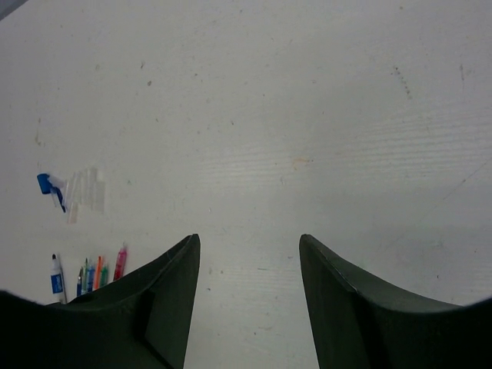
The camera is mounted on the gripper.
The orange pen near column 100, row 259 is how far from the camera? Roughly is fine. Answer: about 41 cm
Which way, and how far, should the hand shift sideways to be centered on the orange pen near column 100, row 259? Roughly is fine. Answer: left: 21 cm
